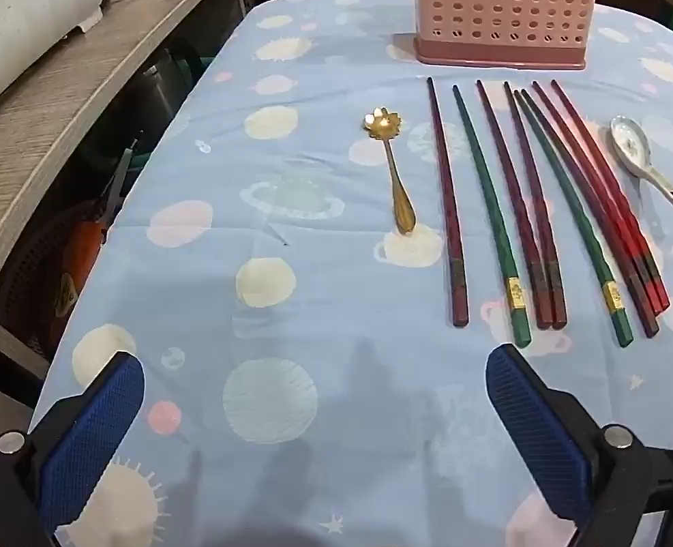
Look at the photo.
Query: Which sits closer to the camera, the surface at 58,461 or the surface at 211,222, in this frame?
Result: the surface at 58,461
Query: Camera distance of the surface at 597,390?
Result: around 7.1 inches
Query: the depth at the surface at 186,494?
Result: around 6.8 inches
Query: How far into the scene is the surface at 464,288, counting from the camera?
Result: around 8.7 inches
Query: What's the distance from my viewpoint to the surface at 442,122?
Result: around 12.1 inches
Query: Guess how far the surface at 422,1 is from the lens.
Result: around 12.4 inches
